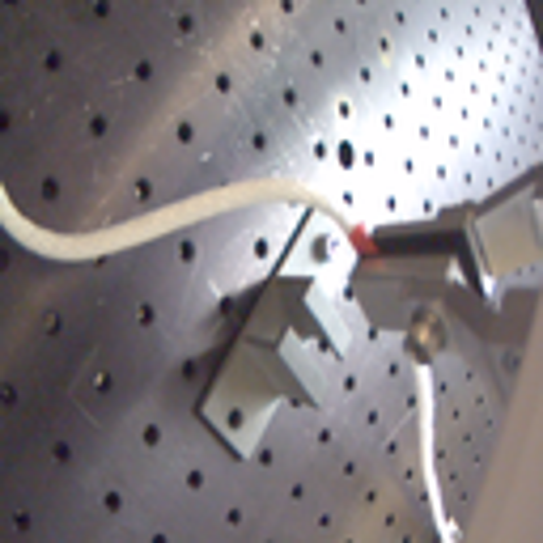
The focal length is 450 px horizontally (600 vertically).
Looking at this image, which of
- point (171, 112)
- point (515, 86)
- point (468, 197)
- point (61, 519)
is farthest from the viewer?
point (515, 86)

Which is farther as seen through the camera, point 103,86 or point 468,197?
point 468,197

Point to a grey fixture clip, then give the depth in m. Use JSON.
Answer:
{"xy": [277, 358], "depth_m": 0.162}

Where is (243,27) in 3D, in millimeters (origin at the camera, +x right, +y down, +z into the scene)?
(-14, -80, 179)

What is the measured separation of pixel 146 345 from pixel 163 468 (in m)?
0.037

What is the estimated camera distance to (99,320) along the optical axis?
146 millimetres

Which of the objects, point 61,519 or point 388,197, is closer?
point 61,519

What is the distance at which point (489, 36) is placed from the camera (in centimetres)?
31.8

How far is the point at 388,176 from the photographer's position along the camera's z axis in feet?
0.770

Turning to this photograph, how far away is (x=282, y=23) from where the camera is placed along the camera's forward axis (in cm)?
19.2

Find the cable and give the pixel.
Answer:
(150, 222)

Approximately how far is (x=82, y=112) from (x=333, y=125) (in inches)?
4.63

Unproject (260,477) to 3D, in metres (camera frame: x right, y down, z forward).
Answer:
(-0.006, 0.066, 0.187)

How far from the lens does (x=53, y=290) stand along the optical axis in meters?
0.136

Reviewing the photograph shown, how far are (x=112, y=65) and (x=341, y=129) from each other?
0.113 metres

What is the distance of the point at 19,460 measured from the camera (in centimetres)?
12.9

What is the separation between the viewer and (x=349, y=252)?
216 mm

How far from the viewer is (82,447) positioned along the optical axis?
0.142 m

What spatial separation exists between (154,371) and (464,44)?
273mm
